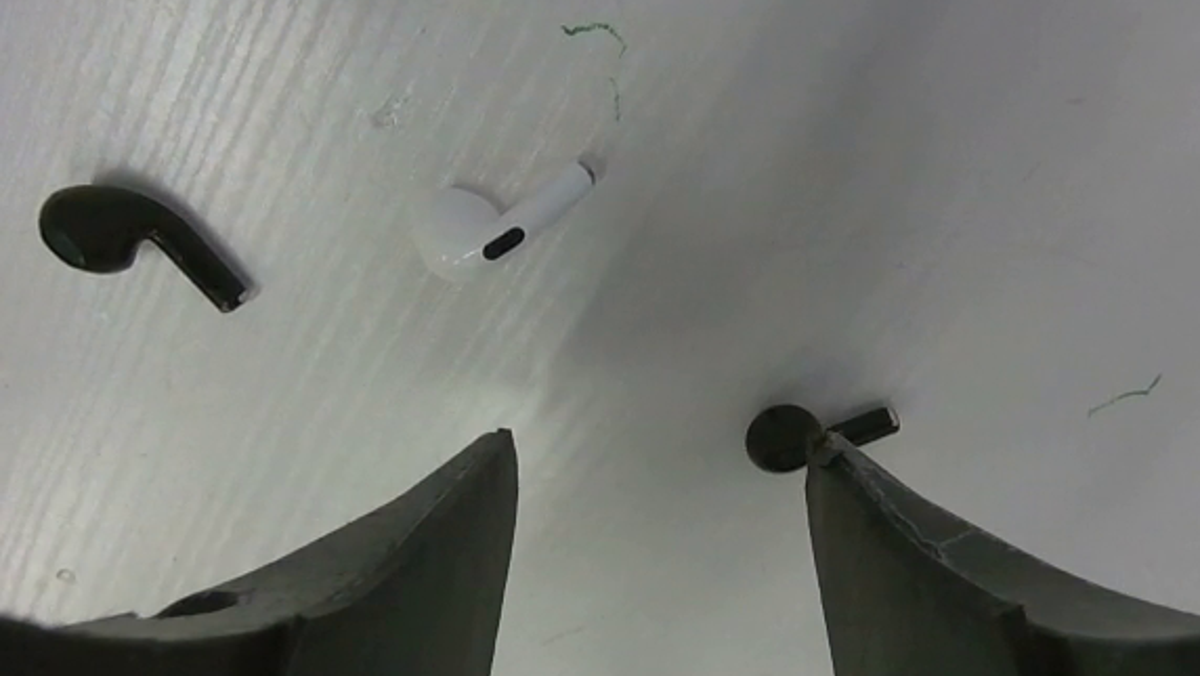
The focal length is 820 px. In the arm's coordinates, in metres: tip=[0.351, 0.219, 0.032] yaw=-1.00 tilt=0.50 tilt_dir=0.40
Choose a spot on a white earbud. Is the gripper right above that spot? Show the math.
White earbud: at (494, 227)
Spot straight below the gripper: (651, 399)
Gap right in the picture: about -0.029 m
Gap up in the picture: about 0.036 m
Picture right, in the arm's axes = (cos(yaw), sin(yaw)) = (cos(-1.00), sin(-1.00)) = (0.540, -0.841)
Picture up, in the arm's axes = (-sin(yaw), cos(yaw)) = (0.841, 0.540)
Move = gap right * picture right + gap up * picture up = -0.029 * (0.540, -0.841) + 0.036 * (0.841, 0.540) = (0.015, 0.044) m
New position = tip + move = (0.351, 0.219) + (0.015, 0.044) = (0.366, 0.263) m
Distance to move = sqrt(0.015^2 + 0.044^2) = 0.046 m
Lined up (within 0.02 m)? 0.046 >= 0.02, so no
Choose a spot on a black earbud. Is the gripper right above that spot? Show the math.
Black earbud: at (135, 242)
Spot straight below the gripper: (651, 399)
Gap right in the picture: about -0.090 m
Gap up in the picture: about 0.036 m
Picture right, in the arm's axes = (cos(yaw), sin(yaw)) = (cos(-1.00), sin(-1.00)) = (0.540, -0.841)
Picture up, in the arm's axes = (-sin(yaw), cos(yaw)) = (0.841, 0.540)
Move = gap right * picture right + gap up * picture up = -0.090 * (0.540, -0.841) + 0.036 * (0.841, 0.540) = (-0.018, 0.095) m
New position = tip + move = (0.351, 0.219) + (-0.018, 0.095) = (0.333, 0.314) m
Distance to move = sqrt((-0.018)^2 + 0.095^2) = 0.097 m
Lined up (within 0.02 m)? 0.097 >= 0.02, so no
